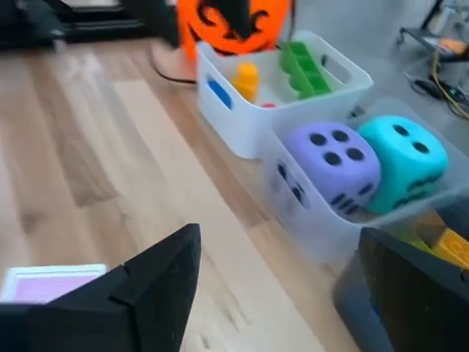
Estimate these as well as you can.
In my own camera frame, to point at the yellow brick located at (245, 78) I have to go up.
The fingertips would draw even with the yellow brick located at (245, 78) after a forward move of 0.33m.
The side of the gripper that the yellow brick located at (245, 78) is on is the left.
